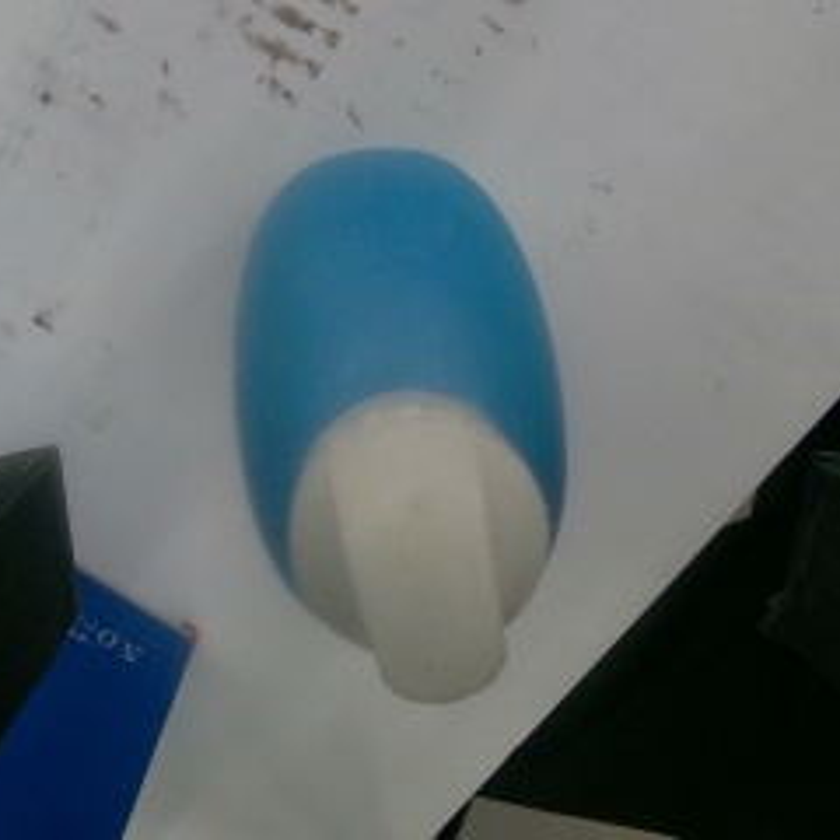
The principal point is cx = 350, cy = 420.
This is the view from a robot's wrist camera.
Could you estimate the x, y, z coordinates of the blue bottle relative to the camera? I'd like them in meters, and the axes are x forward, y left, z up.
[0.103, -0.006, 0.004]

